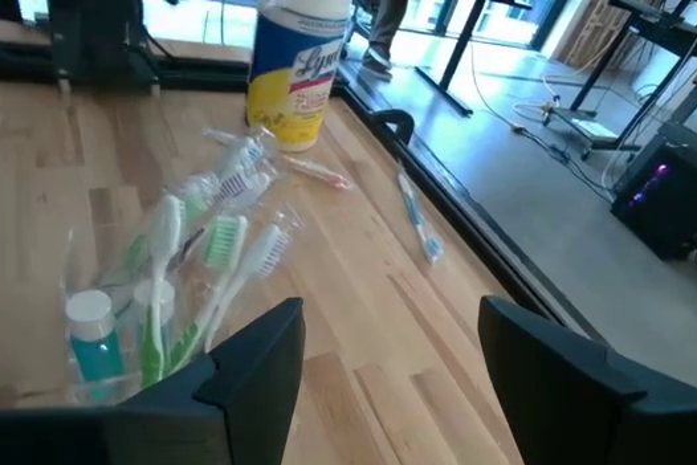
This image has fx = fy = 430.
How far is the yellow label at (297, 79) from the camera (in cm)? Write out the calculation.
True size: about 9.9 cm
Opposite edges: (250, 72), (330, 85)
Size in pixels = sqrt((330 - 250)^2 + (85 - 72)^2) = 81 px
Distance from the camera = focal length * true size / size in pixels = 430 * 9.9 / 81 = 52.6 cm
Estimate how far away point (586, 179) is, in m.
3.017
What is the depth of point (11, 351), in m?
0.297
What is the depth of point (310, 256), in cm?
45.3
